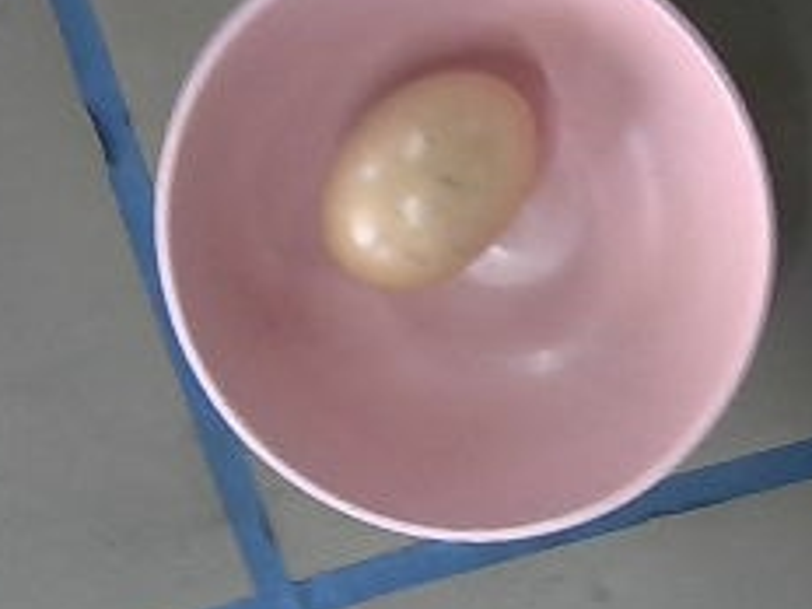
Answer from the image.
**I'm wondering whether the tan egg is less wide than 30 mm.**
Nope

